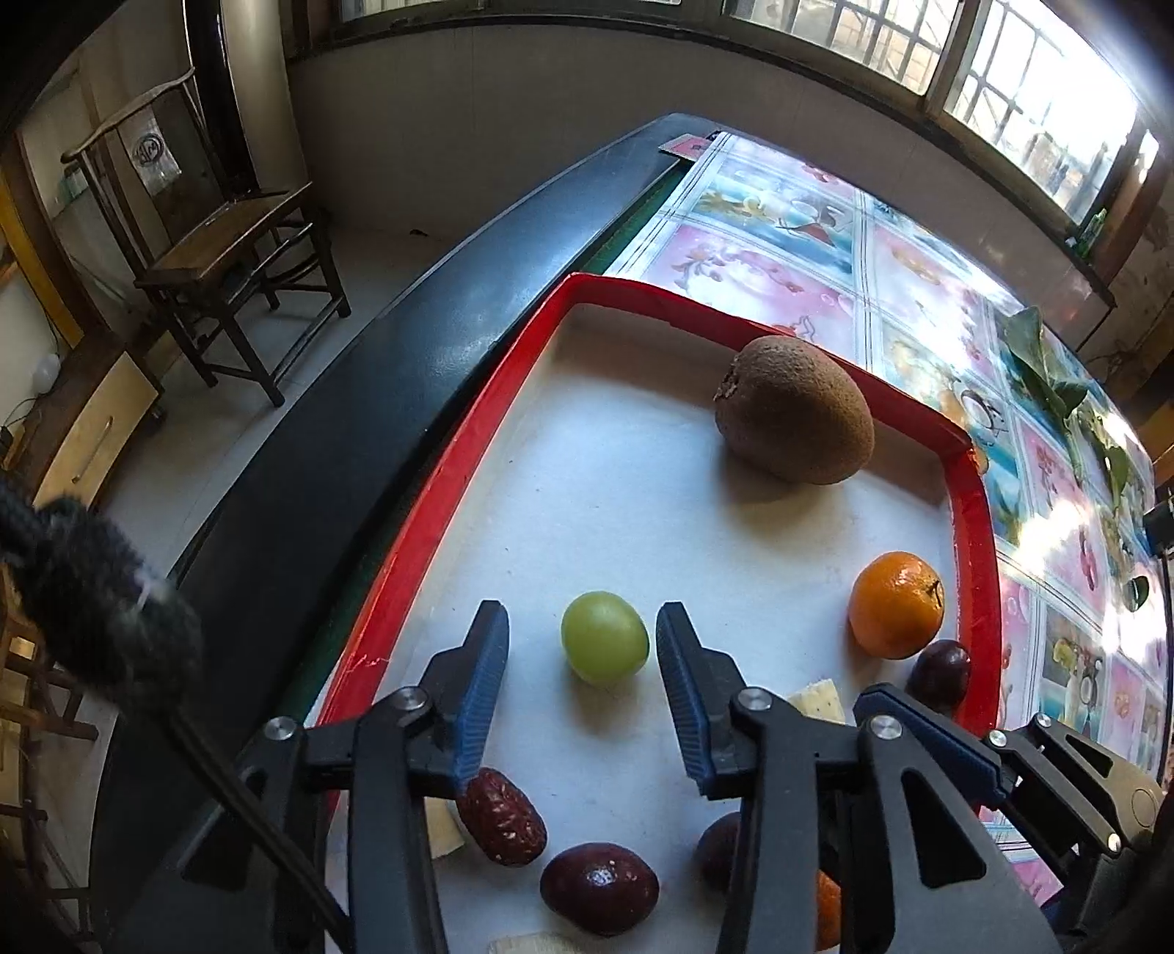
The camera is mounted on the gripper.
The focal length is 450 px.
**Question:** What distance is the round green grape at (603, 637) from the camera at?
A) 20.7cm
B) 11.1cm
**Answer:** B)

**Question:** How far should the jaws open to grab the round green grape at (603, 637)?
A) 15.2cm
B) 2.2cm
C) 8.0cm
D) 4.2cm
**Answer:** B)

